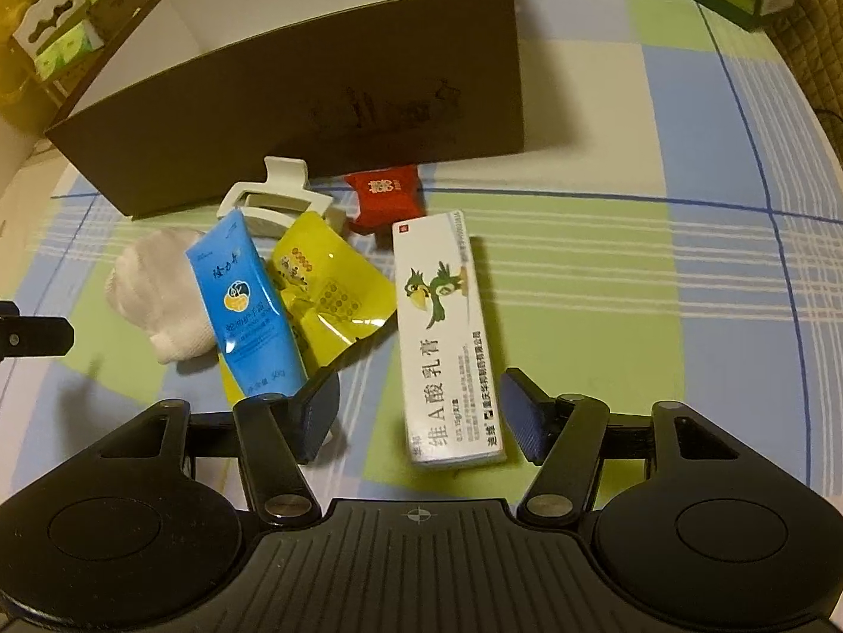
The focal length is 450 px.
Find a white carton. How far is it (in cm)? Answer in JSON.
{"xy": [450, 405], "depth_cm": 18.3}
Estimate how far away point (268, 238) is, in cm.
29.2
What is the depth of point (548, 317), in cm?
22.3
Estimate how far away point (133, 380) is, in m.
0.25
